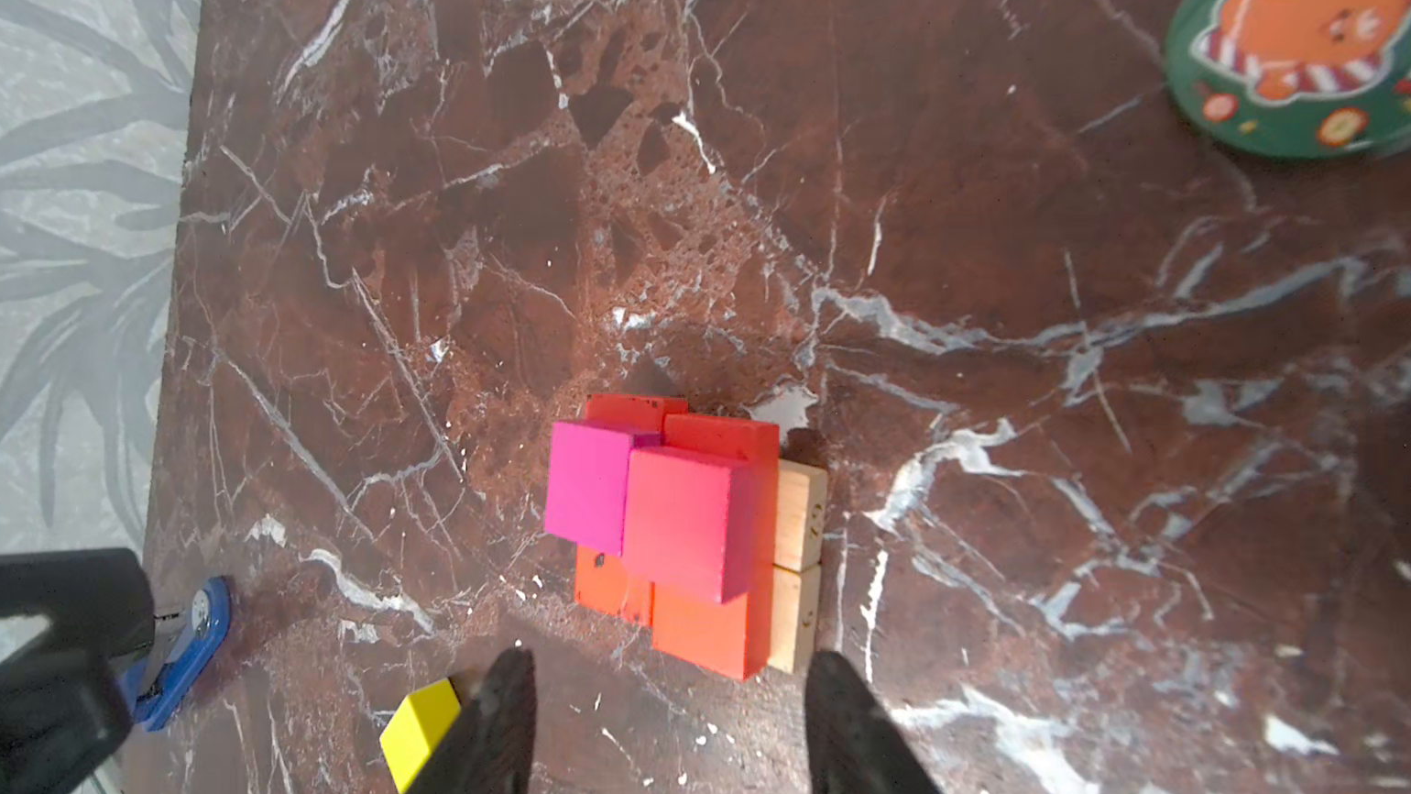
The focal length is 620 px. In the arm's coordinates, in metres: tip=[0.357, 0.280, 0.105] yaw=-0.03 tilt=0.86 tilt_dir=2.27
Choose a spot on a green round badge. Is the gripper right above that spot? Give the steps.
Green round badge: at (1351, 23)
Where the gripper would land: (866, 562)
Error right in the image ≈ 0.100 m
Error up in the image ≈ 0.105 m
Image right, in the arm's axes = (cos(yaw), sin(yaw)) = (cos(-0.03), sin(-0.03)) = (1.000, -0.030)
Image up, in the arm's axes = (-sin(yaw), cos(yaw)) = (0.030, 1.000)
Move = error right × image right + error up × image up = 0.100 × (1.000, -0.030) + 0.105 × (0.030, 1.000) = (0.103, 0.102) m
Goal = tip + move = (0.357, 0.280) + (0.103, 0.102) = (0.460, 0.382) m
Distance to move = √(0.103² + 0.102²) = 0.145 m
Lined up (within 0.02 m)? 0.145 ≥ 0.02, so no
